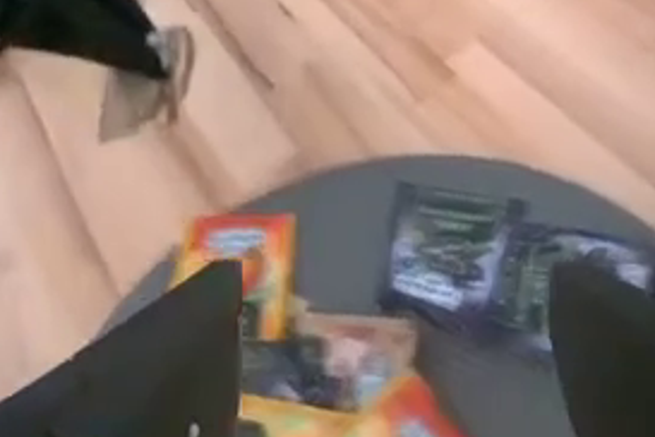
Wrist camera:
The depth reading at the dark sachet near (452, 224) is three hundred ninety millimetres.
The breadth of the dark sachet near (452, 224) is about fifty-six millimetres.
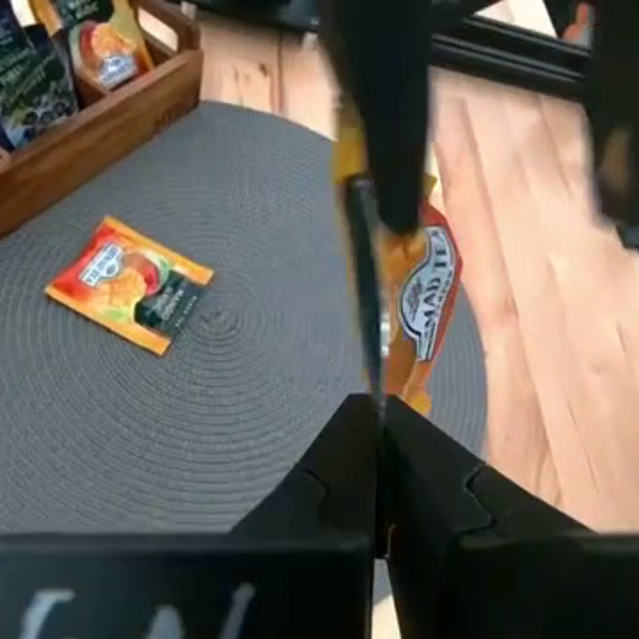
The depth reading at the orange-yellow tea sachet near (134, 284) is three hundred forty-three millimetres.
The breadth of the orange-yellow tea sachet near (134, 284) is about seventy-two millimetres.
